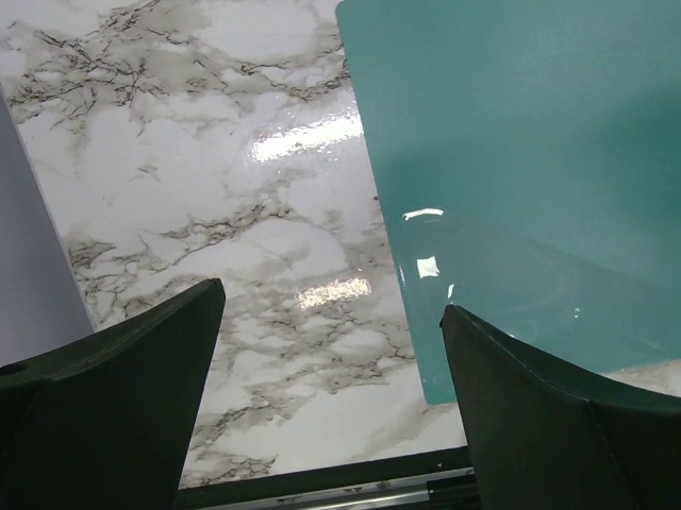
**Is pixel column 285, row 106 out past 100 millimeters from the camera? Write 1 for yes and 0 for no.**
1

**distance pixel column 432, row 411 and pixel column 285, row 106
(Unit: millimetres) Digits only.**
265

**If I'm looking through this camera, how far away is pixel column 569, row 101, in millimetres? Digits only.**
280

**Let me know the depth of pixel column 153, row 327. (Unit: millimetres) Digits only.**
108

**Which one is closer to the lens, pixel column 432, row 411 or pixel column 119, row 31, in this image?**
pixel column 119, row 31

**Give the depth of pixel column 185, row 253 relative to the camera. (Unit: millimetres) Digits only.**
321

